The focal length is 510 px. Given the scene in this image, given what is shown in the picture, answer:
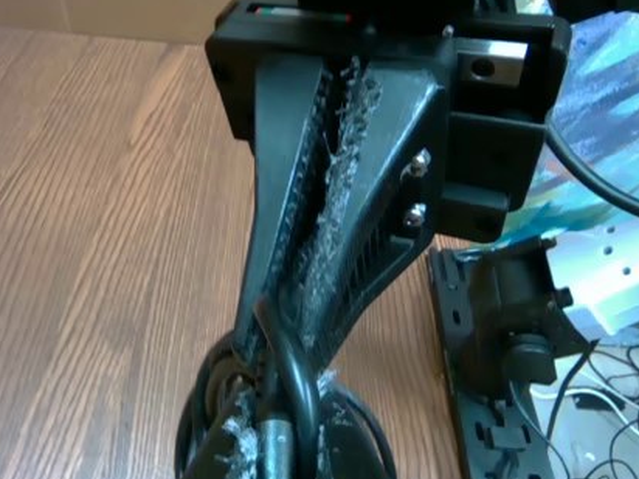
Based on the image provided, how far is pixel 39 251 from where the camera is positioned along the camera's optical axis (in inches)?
20.06

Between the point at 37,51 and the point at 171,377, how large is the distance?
0.577 m

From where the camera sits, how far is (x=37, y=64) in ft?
2.343

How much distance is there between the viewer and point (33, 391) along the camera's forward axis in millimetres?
420

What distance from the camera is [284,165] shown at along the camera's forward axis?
125mm

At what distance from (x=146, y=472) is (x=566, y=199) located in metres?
0.984

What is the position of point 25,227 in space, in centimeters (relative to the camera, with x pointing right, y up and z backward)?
(-31.7, 1.3, -52.7)

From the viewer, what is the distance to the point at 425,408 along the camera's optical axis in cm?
46.1

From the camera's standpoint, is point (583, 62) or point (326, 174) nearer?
point (326, 174)

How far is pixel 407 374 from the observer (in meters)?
0.481

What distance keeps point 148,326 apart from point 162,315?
1.7 centimetres

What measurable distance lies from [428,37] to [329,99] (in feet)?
0.107

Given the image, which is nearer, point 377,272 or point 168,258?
point 377,272

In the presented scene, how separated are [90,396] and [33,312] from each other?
0.354ft

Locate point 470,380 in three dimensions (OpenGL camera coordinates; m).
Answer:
(0.131, -0.123, -0.444)

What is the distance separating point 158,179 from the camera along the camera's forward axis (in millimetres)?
598

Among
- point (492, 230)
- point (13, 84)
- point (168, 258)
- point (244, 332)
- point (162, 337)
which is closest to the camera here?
point (244, 332)

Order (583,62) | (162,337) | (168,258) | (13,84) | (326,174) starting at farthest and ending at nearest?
(583,62)
(13,84)
(168,258)
(162,337)
(326,174)

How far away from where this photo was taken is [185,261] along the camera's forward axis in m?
0.528

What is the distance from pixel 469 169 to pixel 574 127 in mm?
922

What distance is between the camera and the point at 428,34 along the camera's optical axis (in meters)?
0.140

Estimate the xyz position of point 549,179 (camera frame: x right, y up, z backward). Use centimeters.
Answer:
(46.5, 12.3, -103.9)

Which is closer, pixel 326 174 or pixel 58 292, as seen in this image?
pixel 326 174
